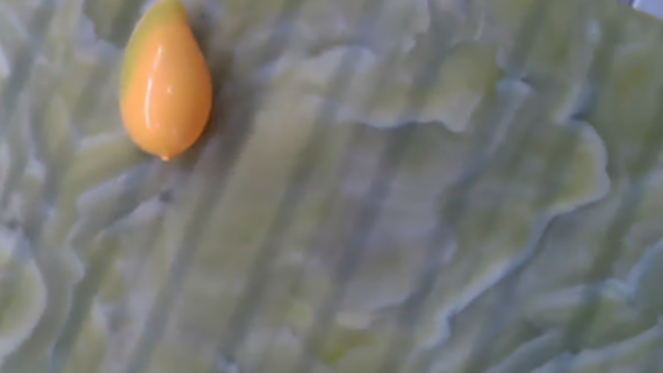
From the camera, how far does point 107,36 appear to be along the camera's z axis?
0.427 meters

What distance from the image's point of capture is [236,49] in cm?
42.7

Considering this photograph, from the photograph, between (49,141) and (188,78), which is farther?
(49,141)

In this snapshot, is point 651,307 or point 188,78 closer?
point 188,78

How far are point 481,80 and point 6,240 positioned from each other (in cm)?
26.3

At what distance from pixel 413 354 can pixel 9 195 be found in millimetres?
226

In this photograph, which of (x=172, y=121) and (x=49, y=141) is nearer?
(x=172, y=121)

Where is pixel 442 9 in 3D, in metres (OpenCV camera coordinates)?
(0.058, -0.092, 0.430)

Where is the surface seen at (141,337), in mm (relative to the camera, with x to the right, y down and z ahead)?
(-99, 79, 419)

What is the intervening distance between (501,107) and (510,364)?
5.20 inches

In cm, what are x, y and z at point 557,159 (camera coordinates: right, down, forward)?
(11.6, -1.4, 42.6)

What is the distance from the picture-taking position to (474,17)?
1.410 feet

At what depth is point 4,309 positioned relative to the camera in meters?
0.419

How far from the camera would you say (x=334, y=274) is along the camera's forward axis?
42.1 centimetres

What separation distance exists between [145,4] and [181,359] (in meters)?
0.188

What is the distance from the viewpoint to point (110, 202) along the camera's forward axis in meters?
0.422

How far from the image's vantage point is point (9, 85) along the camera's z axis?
0.425m

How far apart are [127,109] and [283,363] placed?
15.2 centimetres

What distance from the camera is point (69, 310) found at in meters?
0.419

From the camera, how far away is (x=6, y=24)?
42.6 cm

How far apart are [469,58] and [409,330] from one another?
0.474 ft
